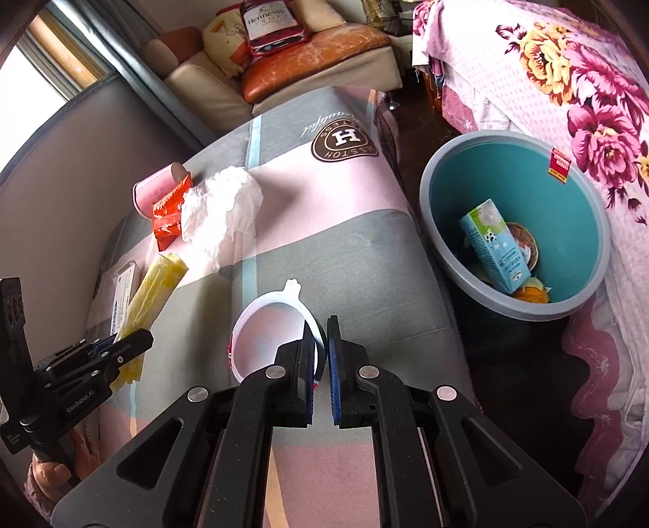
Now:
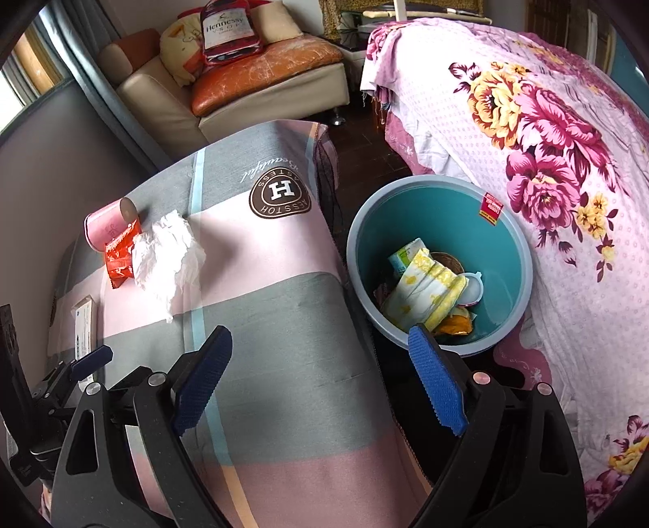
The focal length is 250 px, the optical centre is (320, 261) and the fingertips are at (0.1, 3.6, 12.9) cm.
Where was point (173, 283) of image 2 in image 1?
[224, 224]
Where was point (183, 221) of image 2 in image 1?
[239, 168]
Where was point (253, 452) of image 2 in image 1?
[299, 431]
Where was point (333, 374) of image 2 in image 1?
[414, 325]
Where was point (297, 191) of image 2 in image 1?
[362, 138]
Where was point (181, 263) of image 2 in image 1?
[234, 201]
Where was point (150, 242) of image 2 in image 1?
[202, 195]
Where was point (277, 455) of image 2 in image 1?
[328, 434]
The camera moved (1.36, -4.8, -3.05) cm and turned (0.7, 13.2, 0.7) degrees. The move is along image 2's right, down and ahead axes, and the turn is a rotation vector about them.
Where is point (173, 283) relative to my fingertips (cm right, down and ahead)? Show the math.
Same point in image 1: (224, 224)
Lens distortion: too large to triangulate
Depth by eye ≈ 20.5 cm
Right of the camera ≈ -13.8 cm
Down from the camera ≈ 2.0 cm
Offset = (right, down, depth) - fingertips = (-13.8, 2.0, 20.5) - (0.1, 3.6, 12.9) = (-13.9, -1.6, 7.6) cm
Between the fingers? no
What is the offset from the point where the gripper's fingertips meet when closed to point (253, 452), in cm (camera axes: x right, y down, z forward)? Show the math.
Same point in image 1: (299, 431)
Lens distortion: too large to triangulate
Depth by eye ≈ 15.9 cm
Right of the camera ≈ -5.6 cm
Down from the camera ≈ 15.9 cm
Offset = (right, down, depth) - fingertips = (-5.6, 15.9, 15.9) - (0.1, 3.6, 12.9) = (-5.7, 12.3, 3.0) cm
Between the fingers? no
